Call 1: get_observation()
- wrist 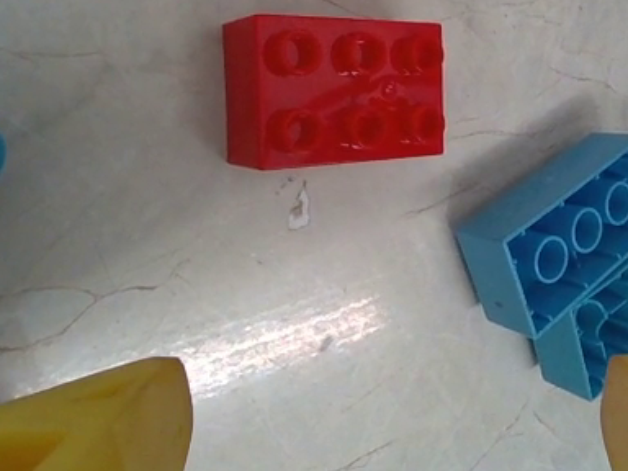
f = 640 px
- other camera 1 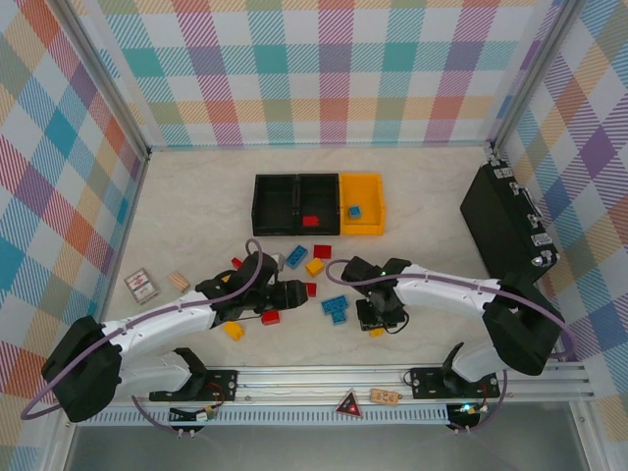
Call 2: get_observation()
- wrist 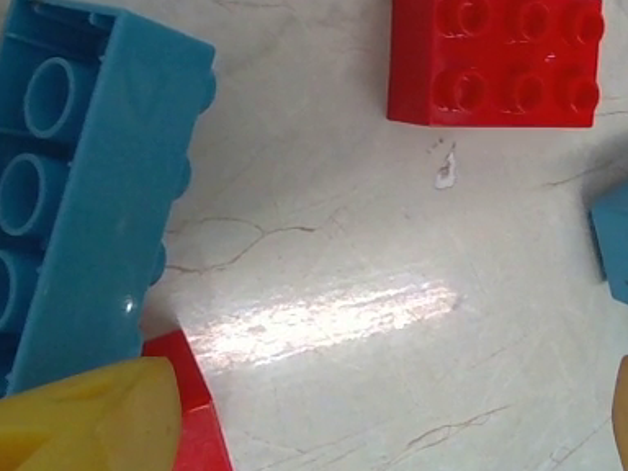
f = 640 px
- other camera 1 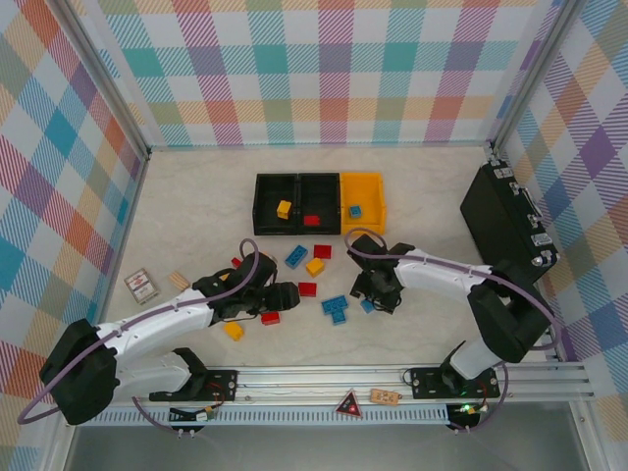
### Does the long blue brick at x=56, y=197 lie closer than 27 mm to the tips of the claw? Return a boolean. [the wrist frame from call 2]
false

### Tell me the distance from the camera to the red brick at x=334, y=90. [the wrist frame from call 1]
139 mm

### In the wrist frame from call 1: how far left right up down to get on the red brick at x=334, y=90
left: 13 mm / up: 23 mm

